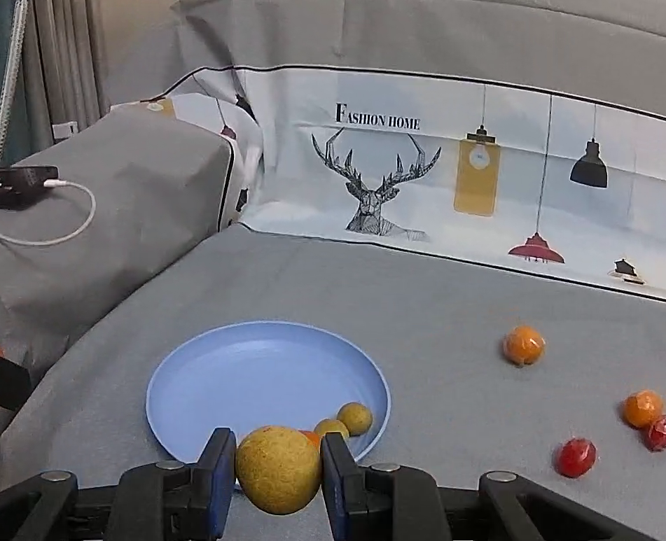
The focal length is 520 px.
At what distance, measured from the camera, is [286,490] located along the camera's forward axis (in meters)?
0.120

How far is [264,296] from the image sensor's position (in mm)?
587

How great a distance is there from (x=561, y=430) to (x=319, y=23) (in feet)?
2.123

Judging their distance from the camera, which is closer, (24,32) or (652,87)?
(652,87)

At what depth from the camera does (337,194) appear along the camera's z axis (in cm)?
80.0

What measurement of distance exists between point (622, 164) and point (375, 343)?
469 millimetres

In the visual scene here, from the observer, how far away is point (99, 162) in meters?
0.524

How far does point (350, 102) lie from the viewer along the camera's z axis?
0.761 metres

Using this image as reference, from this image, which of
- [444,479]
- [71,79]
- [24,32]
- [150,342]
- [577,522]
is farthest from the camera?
[71,79]

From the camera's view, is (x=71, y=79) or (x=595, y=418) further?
(x=71, y=79)

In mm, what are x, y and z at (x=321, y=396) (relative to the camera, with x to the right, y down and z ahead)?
(-9, 106, 435)

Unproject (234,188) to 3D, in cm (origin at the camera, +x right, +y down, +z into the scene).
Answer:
(-13.4, -11.4, 70.8)

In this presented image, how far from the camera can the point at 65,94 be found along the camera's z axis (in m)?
0.953

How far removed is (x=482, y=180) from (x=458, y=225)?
0.247 feet

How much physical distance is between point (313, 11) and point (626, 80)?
0.476 metres

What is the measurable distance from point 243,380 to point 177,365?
0.197 feet

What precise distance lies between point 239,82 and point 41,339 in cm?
55.0

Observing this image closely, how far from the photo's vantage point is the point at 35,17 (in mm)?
767

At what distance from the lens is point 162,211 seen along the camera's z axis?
22.46 inches

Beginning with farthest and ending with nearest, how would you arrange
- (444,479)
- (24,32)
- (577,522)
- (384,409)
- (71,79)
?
(71,79) → (24,32) → (384,409) → (444,479) → (577,522)

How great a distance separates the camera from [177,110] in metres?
0.736

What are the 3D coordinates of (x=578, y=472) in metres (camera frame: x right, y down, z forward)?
(0.198, 0.153, 0.359)

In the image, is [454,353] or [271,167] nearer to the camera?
[454,353]
